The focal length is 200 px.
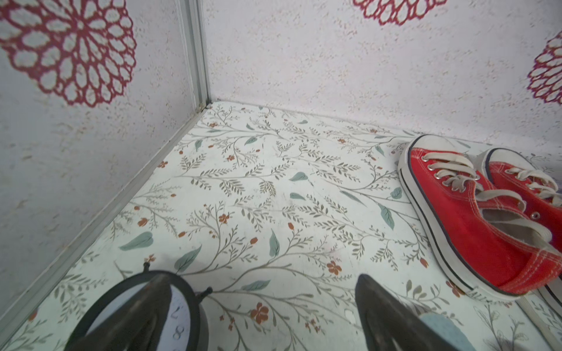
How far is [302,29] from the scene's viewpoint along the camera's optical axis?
0.388 meters

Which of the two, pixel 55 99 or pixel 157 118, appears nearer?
pixel 55 99

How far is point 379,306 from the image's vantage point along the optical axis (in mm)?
75

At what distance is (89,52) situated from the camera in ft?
0.793

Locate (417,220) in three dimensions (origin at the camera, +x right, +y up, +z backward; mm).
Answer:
(195, -57, -255)

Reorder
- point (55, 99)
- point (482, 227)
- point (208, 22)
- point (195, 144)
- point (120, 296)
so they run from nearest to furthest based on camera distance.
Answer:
1. point (120, 296)
2. point (482, 227)
3. point (55, 99)
4. point (195, 144)
5. point (208, 22)

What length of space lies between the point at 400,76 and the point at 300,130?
0.766 feet

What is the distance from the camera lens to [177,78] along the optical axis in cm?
40.3

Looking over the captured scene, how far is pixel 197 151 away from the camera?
0.329 meters

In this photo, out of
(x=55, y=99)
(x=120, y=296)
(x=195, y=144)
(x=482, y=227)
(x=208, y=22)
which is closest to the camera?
(x=120, y=296)

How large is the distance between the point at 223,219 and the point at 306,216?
0.336 feet

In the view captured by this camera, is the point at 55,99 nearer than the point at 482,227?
No

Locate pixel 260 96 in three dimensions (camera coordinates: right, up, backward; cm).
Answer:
(-1.7, 17.9, -48.1)

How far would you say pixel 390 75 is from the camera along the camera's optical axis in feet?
1.322

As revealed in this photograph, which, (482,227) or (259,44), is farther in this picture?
(259,44)

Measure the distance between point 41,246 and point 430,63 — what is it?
0.656 meters

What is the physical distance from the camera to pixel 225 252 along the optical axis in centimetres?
21.2

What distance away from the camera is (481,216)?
208mm

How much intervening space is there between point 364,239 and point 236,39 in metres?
0.430

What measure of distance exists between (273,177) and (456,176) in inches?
9.66

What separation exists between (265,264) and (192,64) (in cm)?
42.3

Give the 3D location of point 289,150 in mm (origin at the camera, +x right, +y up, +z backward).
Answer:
(38, 38, -343)

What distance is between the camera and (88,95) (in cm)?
25.1
